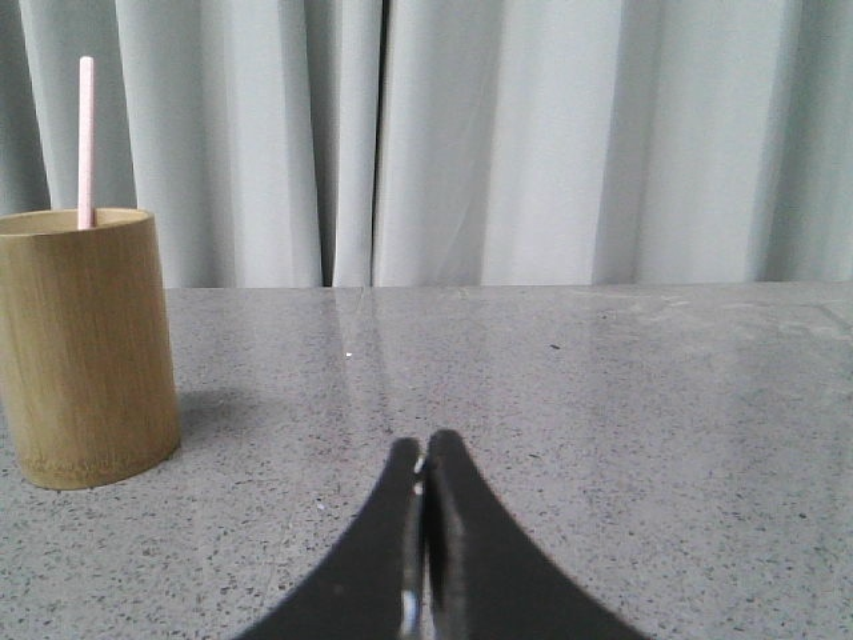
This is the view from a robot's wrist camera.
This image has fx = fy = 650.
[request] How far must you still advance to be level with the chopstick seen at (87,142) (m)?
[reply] about 0.268 m
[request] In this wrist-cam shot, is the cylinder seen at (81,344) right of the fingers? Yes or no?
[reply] no
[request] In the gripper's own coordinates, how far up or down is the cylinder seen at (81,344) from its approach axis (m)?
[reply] down 0.054 m
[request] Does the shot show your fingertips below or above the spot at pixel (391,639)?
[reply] above
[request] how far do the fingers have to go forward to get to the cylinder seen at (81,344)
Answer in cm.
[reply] about 18.2 cm
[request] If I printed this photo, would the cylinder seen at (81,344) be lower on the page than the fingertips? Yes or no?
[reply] no
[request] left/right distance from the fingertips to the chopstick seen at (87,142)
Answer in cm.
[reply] left 18.7 cm
